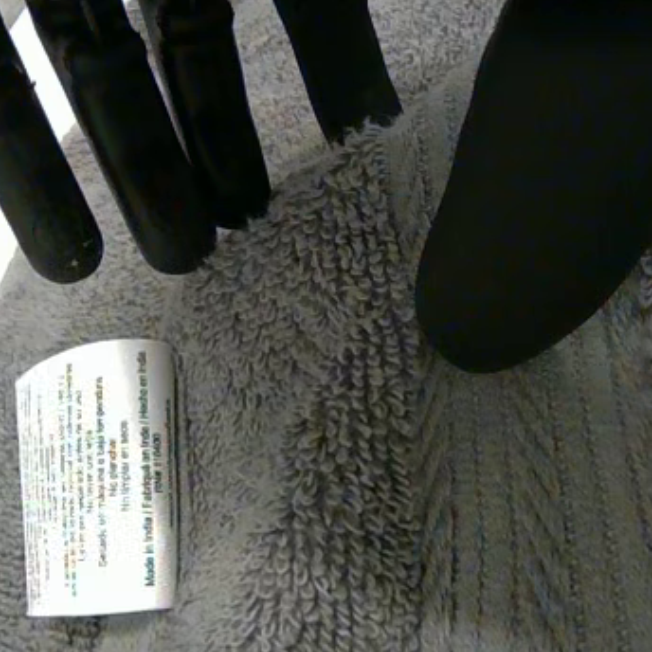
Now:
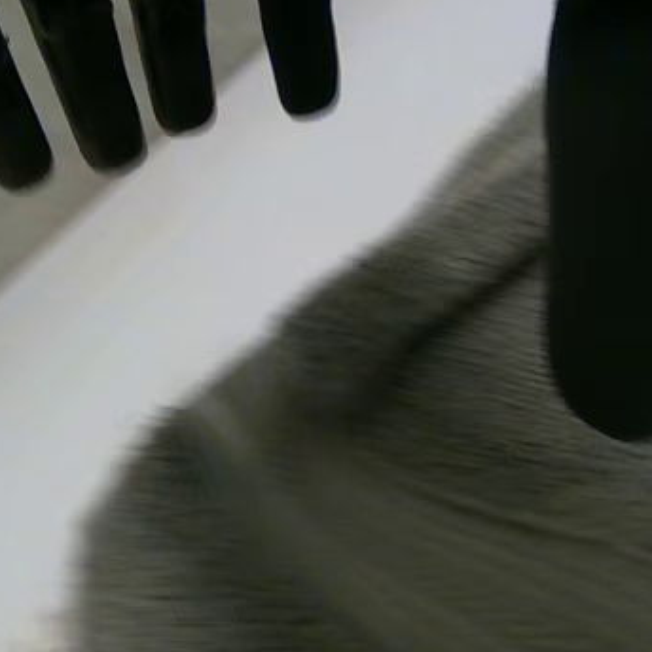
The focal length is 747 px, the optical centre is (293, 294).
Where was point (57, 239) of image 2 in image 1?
out of view
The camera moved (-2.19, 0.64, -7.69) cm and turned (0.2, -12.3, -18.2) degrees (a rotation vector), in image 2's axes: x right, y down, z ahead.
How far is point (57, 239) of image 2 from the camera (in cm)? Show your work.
In image 1: out of view, so can't triangulate
Depth by eye ~ 59.5 cm
